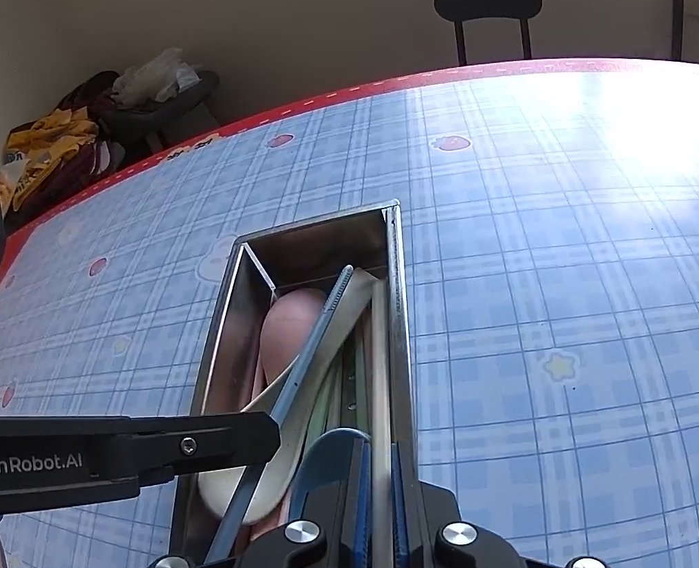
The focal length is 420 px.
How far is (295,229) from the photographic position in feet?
0.76

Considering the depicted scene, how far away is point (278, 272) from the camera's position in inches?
9.87

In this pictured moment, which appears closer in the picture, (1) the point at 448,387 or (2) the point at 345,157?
(1) the point at 448,387

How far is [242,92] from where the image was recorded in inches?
45.34

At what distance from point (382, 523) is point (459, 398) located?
0.08m

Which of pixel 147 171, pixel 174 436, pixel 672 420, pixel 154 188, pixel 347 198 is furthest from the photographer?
pixel 147 171

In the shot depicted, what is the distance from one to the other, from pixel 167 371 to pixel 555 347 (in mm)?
226

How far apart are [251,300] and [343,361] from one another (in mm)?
66

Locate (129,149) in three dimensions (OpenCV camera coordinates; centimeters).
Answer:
(-55.9, -35.8, 94.0)

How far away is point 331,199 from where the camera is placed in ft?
1.02

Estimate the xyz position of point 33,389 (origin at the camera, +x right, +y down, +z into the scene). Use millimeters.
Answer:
(-286, 81, 291)

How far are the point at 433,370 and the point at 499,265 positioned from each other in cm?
7.4

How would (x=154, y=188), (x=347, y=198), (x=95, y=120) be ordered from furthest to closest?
(x=95, y=120) > (x=154, y=188) > (x=347, y=198)

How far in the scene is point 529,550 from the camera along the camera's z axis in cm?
12.5

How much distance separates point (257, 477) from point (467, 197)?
8.52 inches

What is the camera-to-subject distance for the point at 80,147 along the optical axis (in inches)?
30.28

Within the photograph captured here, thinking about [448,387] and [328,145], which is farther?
[328,145]

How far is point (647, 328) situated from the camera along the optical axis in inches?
6.66

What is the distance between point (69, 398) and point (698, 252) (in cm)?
44.1

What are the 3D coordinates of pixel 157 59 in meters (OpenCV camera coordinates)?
(-0.496, -0.594, 0.899)

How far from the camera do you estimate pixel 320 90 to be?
1146 mm

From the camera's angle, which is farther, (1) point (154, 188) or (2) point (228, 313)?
(1) point (154, 188)

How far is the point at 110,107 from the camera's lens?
888 mm
